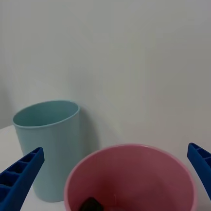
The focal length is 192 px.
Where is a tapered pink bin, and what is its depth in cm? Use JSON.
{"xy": [179, 193], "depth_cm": 27.4}
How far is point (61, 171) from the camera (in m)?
0.47
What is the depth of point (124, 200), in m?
0.35
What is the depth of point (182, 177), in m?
0.26
